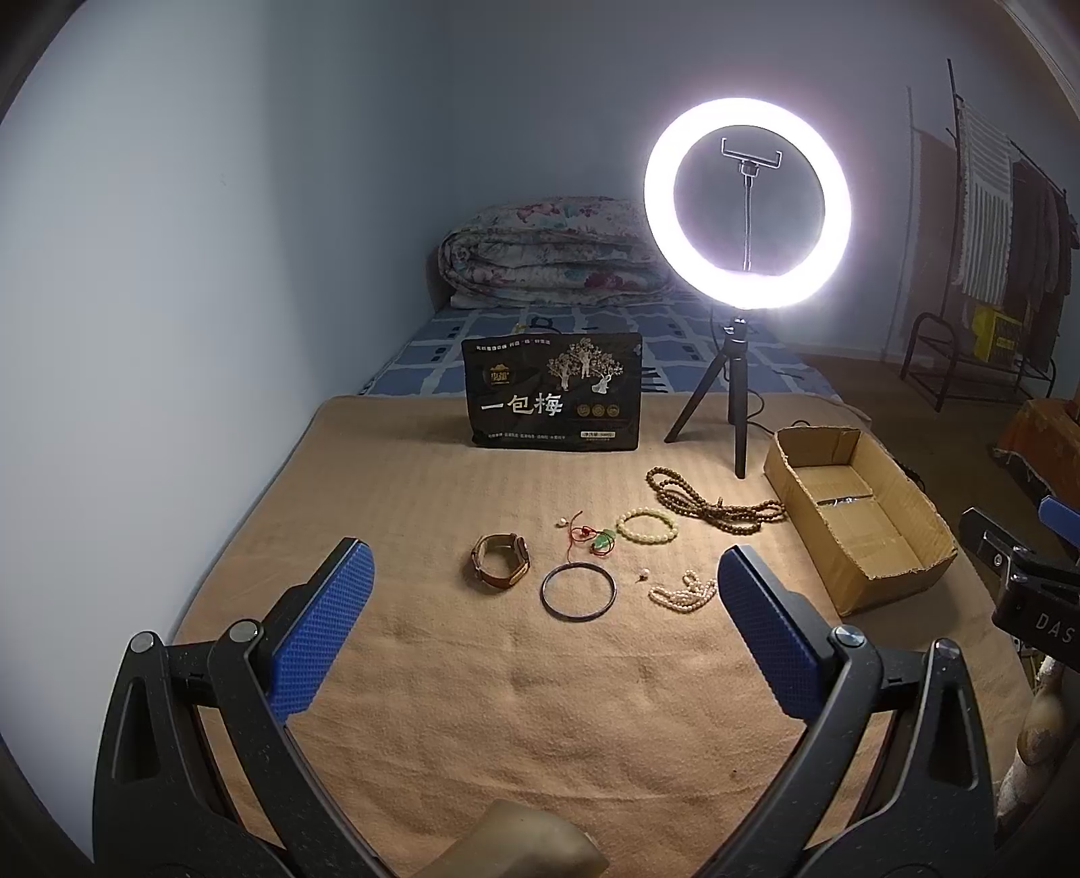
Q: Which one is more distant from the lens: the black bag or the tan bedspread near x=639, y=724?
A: The black bag is the farther one.
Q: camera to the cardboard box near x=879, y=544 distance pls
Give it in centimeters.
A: 36.3 cm from the camera.
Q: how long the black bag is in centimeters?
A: Probably 23.4 cm.
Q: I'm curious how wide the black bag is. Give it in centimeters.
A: Just about 15.7 cm.
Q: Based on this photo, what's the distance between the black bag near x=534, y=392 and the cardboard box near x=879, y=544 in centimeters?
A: Best guess: 49.9 cm.
